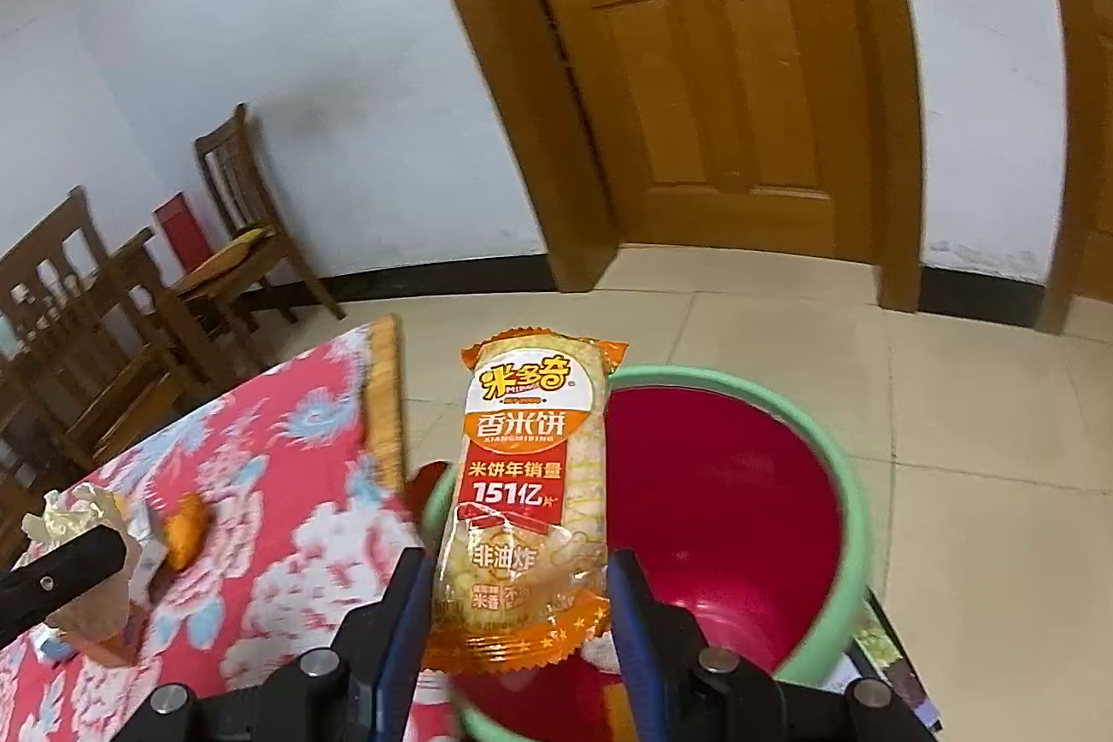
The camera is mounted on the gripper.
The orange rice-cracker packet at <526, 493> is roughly 1.4in across.
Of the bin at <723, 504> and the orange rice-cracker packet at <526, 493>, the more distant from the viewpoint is the bin.
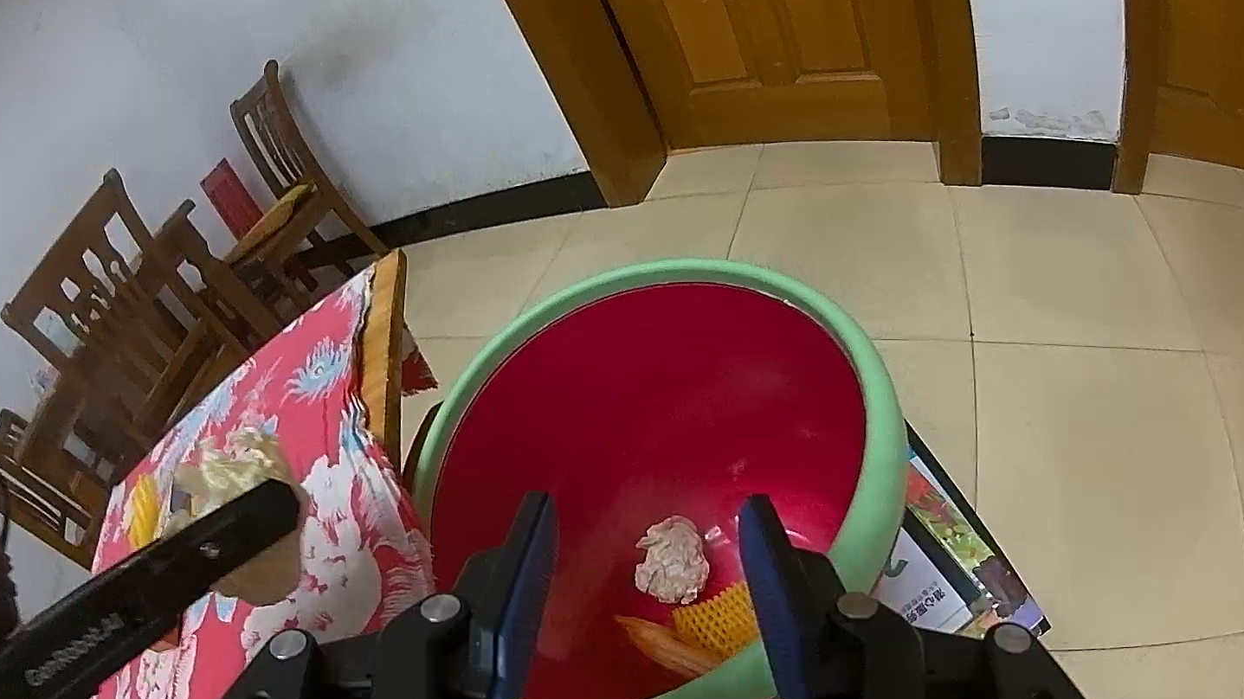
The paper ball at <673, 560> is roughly 2.1in across.
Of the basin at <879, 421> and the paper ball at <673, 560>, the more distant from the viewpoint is the paper ball.
